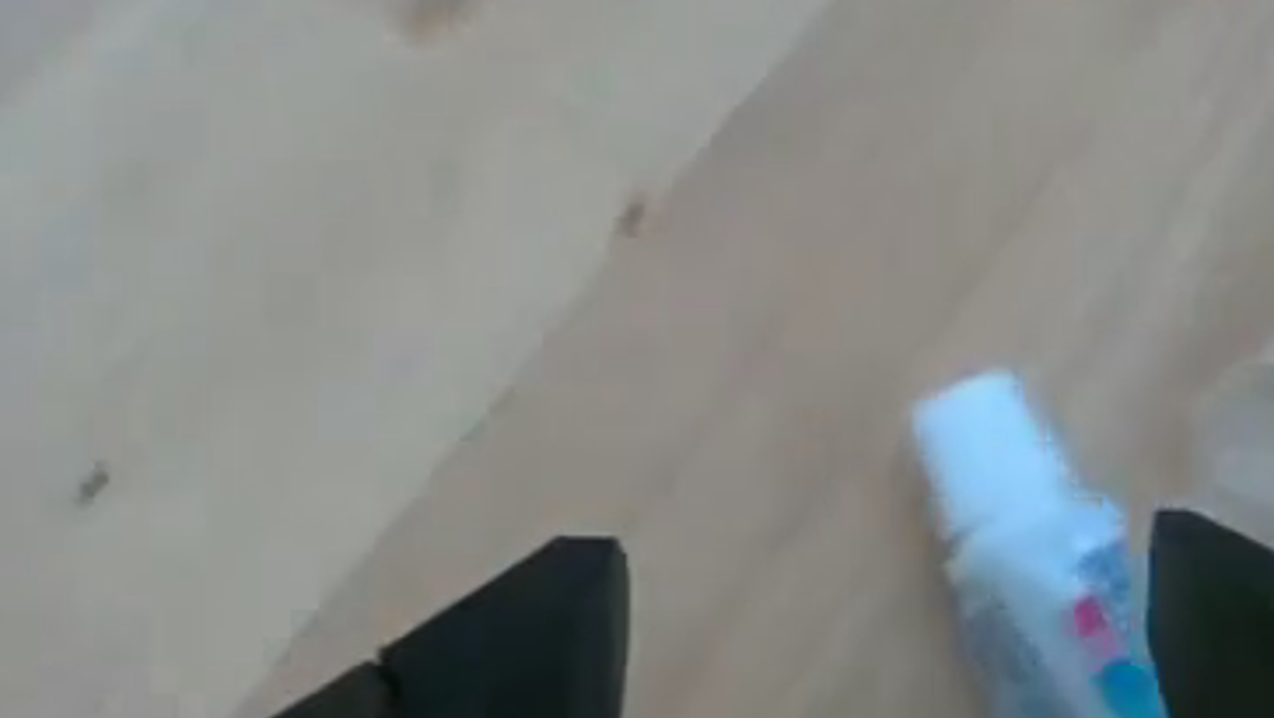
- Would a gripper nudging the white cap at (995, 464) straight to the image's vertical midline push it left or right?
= left
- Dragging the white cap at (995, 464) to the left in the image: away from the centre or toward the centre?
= toward the centre
